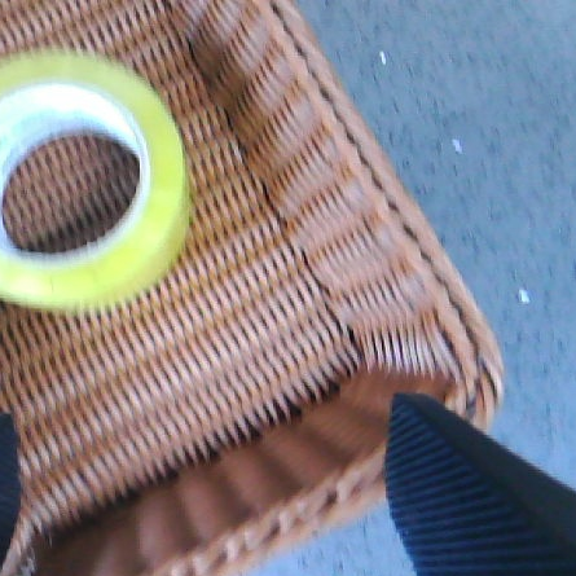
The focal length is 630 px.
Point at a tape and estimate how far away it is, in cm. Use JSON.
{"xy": [34, 97], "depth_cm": 27.5}
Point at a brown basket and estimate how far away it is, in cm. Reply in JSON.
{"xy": [201, 421], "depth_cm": 29.0}
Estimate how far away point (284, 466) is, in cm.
25.6
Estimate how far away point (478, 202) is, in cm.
31.4
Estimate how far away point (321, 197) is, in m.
0.28
